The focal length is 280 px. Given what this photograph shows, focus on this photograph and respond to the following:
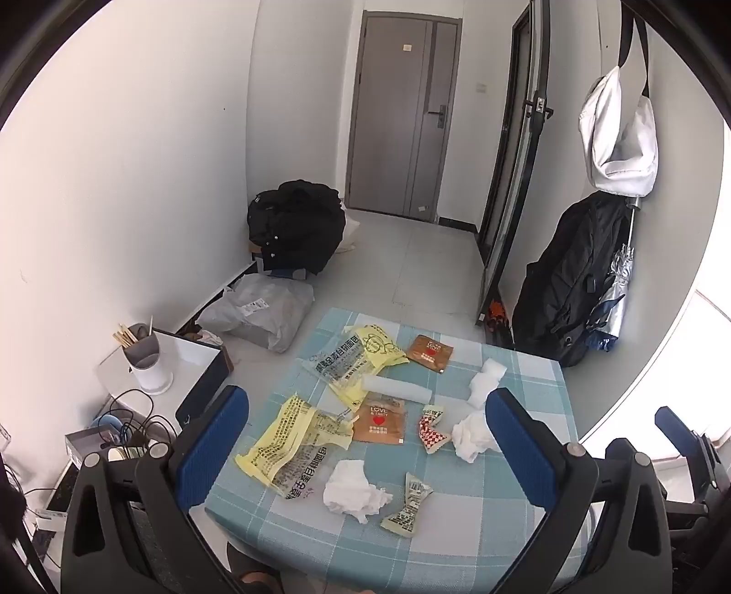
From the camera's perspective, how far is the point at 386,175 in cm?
227.3

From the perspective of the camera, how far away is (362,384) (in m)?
0.34

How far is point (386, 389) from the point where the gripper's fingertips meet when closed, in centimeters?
22.1

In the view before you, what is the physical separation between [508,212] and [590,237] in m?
0.98

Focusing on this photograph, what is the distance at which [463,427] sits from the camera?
12.11 inches

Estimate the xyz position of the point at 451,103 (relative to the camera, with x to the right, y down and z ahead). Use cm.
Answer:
(71.4, -170.2, 177.0)

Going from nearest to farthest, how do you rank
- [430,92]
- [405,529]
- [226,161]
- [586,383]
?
[405,529]
[586,383]
[226,161]
[430,92]

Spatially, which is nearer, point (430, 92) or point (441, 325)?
point (441, 325)

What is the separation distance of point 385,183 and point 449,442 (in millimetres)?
2388

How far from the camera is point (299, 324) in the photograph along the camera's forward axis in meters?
1.04

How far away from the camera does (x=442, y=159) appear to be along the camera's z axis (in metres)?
2.07

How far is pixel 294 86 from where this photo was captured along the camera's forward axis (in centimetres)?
117.3

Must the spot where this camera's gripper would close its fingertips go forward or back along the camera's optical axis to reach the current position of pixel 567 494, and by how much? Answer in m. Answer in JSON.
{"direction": "back", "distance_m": 0.085}

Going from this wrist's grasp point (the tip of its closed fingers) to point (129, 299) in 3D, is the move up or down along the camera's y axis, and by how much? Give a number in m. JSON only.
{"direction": "up", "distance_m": 0.073}

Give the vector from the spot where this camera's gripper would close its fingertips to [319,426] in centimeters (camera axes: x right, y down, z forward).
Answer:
(-4.8, 8.9, 15.2)

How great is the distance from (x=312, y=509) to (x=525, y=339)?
1.975 feet

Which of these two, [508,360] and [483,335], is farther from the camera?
[483,335]

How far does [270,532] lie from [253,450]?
9.5cm

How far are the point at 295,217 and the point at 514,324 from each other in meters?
0.88

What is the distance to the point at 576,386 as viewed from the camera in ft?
1.76

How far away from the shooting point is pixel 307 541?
7.87 inches

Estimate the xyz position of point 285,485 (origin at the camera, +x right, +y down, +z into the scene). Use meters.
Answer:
(-0.079, 0.174, 0.236)

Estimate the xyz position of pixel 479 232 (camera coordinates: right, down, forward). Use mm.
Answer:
(927, -634, 2082)

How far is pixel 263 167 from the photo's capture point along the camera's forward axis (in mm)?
1210

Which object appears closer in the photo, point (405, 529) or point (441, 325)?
point (405, 529)

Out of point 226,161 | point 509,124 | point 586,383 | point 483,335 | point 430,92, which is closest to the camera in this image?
point 586,383

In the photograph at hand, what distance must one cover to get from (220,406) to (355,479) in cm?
21.6
